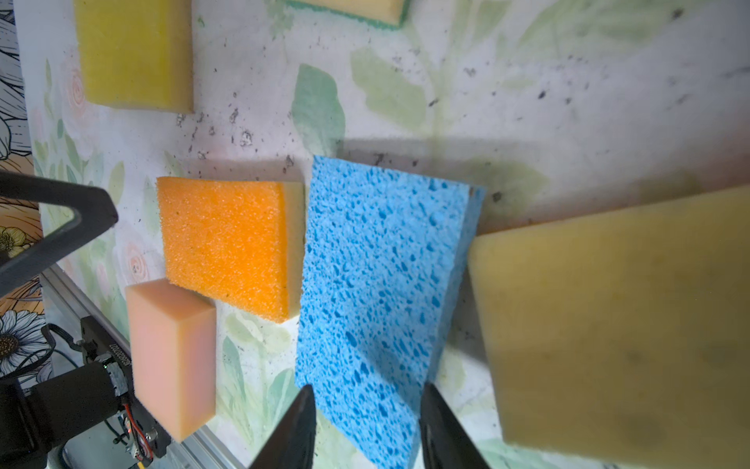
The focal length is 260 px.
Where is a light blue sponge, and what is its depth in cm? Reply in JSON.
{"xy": [391, 223], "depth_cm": 9.5}
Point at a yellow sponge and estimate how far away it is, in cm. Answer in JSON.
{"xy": [613, 298], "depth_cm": 7.2}
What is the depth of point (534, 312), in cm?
8.2
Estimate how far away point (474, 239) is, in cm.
8.8
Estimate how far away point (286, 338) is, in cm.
16.9
